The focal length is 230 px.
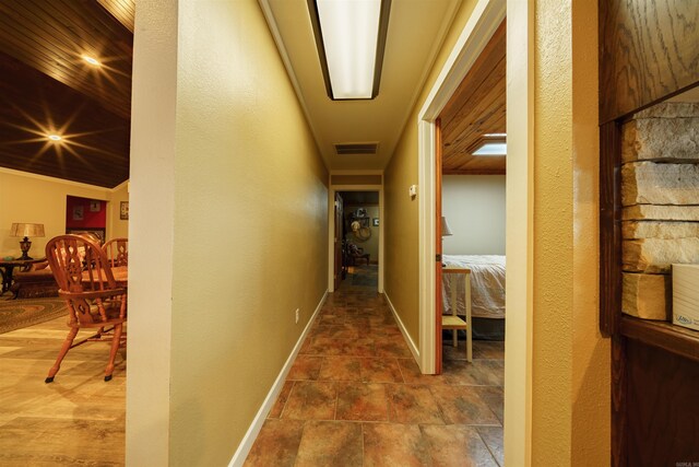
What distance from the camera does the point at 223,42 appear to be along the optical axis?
0.94 metres

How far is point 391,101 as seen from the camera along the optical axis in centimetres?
219

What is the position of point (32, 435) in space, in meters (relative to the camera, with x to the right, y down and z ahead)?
(-1.70, 1.08, 1.21)

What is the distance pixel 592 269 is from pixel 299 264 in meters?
1.92

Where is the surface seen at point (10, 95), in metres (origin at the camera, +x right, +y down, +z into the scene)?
(-3.87, -1.57, 2.58)

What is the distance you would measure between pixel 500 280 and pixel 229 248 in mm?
2508

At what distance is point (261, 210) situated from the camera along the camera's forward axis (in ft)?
4.28

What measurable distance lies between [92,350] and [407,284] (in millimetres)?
3035

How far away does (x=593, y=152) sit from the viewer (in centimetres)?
57

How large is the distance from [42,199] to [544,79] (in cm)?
808

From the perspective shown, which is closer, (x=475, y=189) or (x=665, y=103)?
(x=665, y=103)

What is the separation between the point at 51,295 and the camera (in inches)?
153

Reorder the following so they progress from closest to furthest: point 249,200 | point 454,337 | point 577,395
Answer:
point 577,395
point 249,200
point 454,337

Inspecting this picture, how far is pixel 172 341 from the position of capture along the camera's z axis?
26.9 inches

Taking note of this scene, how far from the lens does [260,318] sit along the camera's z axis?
128cm

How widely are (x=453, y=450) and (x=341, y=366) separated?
3.02ft

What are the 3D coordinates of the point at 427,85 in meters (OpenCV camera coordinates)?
(0.62, -1.17, 1.79)

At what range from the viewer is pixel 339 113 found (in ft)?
7.89

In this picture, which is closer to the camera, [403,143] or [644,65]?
[644,65]

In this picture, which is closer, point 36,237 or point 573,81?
point 573,81

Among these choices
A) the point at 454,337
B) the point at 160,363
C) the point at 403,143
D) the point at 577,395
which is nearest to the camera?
the point at 577,395

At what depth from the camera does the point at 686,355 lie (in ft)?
1.40

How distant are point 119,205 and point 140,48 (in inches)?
297
